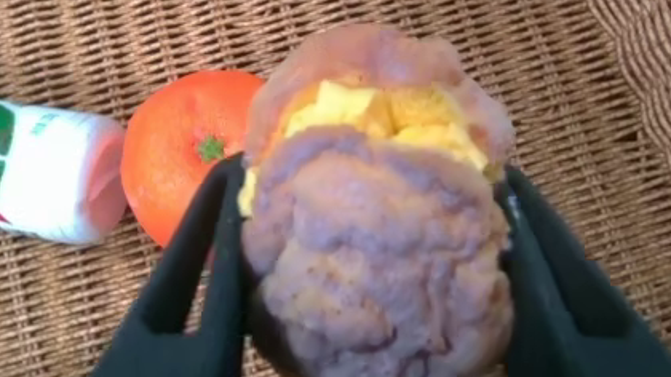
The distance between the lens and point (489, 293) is 98 mm.
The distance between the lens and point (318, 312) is 93 mm.
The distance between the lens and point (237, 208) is 115 mm.
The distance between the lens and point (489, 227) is 101 mm.
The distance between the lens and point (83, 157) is 184 mm.
